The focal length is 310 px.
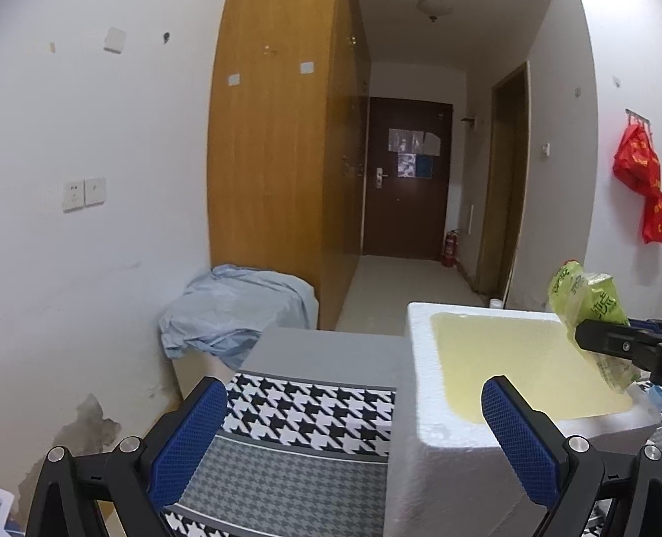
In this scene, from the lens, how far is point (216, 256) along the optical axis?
152.9 cm

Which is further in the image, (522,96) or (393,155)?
(393,155)

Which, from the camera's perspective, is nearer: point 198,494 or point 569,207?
point 198,494

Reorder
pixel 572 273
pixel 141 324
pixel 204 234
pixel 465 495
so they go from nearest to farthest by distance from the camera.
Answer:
pixel 465 495, pixel 572 273, pixel 141 324, pixel 204 234

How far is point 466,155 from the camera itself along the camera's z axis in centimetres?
325.6

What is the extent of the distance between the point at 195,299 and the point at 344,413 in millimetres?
1074

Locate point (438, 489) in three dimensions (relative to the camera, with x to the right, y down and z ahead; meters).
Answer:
(0.055, 0.116, 0.124)

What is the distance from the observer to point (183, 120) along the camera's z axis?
1130 millimetres

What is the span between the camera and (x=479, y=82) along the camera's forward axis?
260.9cm

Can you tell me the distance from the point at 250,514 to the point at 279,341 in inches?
12.77

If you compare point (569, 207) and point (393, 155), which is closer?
point (569, 207)

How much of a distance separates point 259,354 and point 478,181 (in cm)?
305.2

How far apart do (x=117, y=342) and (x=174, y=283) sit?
40.5cm

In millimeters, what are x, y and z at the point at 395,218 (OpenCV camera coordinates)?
(804, -640, 3796)

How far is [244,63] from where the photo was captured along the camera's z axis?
1211 mm

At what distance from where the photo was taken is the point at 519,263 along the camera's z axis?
186.0cm

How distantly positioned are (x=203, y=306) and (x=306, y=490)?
1.072 meters

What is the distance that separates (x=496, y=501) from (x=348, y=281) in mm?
2599

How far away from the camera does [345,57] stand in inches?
60.25

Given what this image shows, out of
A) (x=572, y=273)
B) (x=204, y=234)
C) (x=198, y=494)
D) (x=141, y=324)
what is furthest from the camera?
(x=204, y=234)

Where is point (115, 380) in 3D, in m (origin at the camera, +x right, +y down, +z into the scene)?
(-0.779, 0.380, 0.850)

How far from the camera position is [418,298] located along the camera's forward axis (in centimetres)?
264.4

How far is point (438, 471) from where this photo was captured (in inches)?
4.73
